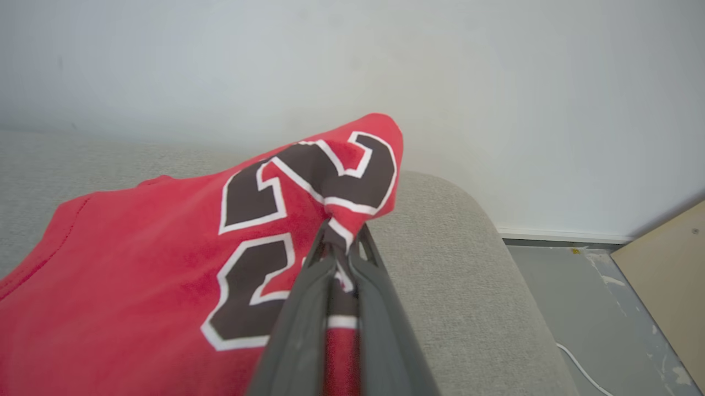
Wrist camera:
[request] How far is point (x=280, y=32) located from point (x=254, y=36) in cm?
[reply] 2.8 cm.
[request] Guess how far point (x=254, y=36) is from the lens. Measure in cm.
[reply] 28.6 cm.
[request] ok so point (x=414, y=122) and point (x=359, y=61), which one is further away from the camera in this shot
[reply] Point (x=414, y=122).
[request] Kindly provide the distance between point (x=243, y=119) and point (x=457, y=176). Measure in cm.
[reply] 34.7 cm.
[request] Note to self: check how much farther point (x=457, y=176) is from the camera than point (x=243, y=119). Measure in cm.
[reply] 10.7 cm.
[request] How far is point (x=280, y=32) from me, looking through this camera in cm?
[reply] 28.5 cm.
